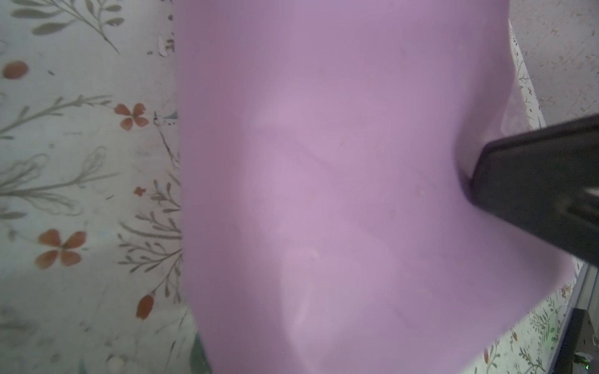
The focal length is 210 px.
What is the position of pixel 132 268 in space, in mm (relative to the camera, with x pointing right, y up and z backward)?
(-60, -31, -84)

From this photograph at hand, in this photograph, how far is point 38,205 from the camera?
75mm

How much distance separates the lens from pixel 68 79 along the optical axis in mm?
85

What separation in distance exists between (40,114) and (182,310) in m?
0.09

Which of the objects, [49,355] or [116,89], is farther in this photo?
[116,89]

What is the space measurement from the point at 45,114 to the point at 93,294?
67mm

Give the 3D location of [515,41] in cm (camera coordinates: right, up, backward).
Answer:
(40.6, 23.1, -36.3)

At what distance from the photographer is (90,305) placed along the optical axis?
0.08m

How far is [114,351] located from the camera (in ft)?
0.26

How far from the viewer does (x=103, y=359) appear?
0.251ft

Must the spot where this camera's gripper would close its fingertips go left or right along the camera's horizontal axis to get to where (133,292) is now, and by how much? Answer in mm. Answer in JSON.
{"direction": "left", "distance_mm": 58}

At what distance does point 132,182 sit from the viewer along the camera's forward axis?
0.09 meters

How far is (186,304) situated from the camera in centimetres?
9.1

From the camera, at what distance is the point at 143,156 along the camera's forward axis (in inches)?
3.64

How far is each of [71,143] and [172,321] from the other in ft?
0.26

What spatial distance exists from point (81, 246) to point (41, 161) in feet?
0.11

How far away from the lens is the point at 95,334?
7.7cm

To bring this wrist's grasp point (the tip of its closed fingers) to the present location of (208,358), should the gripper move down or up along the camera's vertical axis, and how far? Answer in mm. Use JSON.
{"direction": "down", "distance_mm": 20}

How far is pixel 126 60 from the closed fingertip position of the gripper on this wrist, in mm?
126

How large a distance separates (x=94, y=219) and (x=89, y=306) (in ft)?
0.10

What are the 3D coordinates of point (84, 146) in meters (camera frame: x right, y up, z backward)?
(-0.079, 0.015, -0.084)

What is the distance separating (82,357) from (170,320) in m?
0.03

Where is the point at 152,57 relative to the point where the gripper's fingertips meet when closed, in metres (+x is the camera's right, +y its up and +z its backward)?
(-0.061, 0.108, -0.006)
